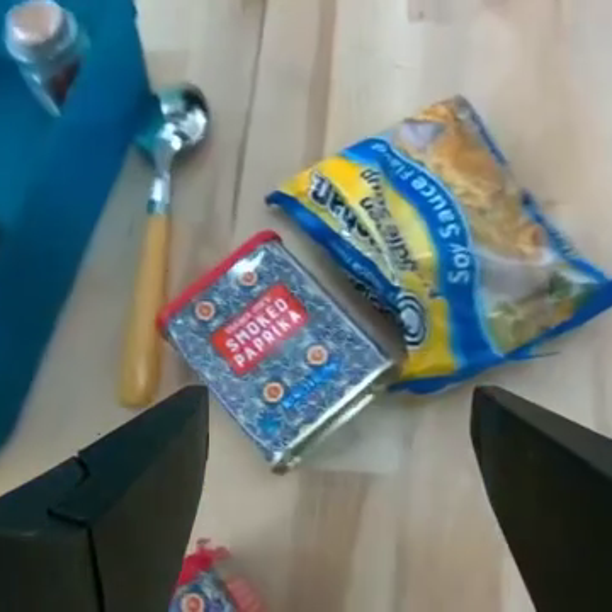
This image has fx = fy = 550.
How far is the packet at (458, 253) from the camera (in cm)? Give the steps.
Actual span ≈ 12.4 cm
Endpoints: (377, 136), (530, 357)
Apparent span = √((530 - 377)² + (357 - 136)²) = 269 px
Distance = focal length × actual span / apparent span = 550 × 12.4 / 269 = 25.4 cm
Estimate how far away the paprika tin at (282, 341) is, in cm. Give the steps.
Actual span ≈ 6.2 cm
Endpoints: (216, 397), (335, 298)
Apparent span = √((335 - 216)² + (397 - 298)²) = 155 px
Distance = focal length × actual span / apparent span = 550 × 6.2 / 155 = 22.0 cm
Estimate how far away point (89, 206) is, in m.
0.286
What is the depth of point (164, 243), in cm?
28.5
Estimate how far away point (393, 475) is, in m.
0.242
